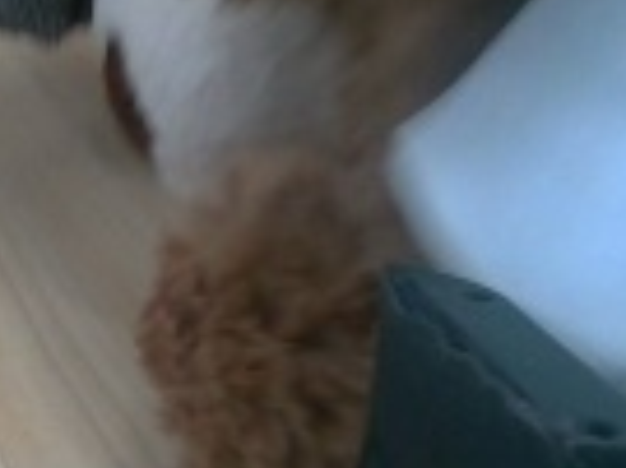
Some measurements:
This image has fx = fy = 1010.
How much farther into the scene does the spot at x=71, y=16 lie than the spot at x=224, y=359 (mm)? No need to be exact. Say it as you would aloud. thirty-three millimetres
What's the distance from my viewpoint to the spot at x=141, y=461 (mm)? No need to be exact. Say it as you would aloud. one hundred eighty-five millimetres
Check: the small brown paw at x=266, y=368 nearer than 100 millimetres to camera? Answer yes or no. no
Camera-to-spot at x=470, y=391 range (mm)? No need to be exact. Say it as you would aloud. eighty-eight millimetres
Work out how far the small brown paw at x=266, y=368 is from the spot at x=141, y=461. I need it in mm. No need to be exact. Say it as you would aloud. thirty-five millimetres
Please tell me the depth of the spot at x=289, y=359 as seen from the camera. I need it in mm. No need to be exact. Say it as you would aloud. one hundred sixty-seven millimetres
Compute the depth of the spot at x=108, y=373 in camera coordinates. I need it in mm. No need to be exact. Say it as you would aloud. one hundred ninety-nine millimetres
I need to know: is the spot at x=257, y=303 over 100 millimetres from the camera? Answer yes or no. yes
